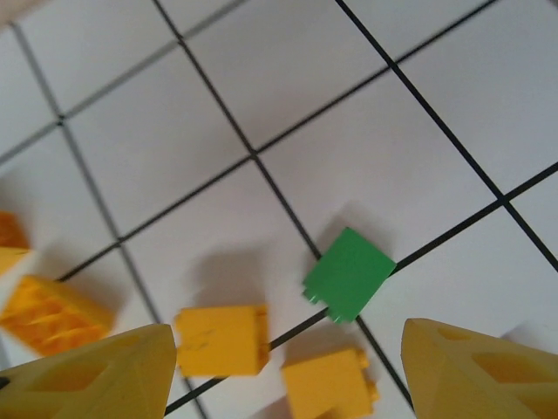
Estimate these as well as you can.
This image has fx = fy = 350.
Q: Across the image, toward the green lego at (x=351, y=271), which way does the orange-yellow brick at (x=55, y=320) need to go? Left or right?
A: Right
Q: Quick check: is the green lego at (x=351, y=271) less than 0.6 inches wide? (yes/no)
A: No
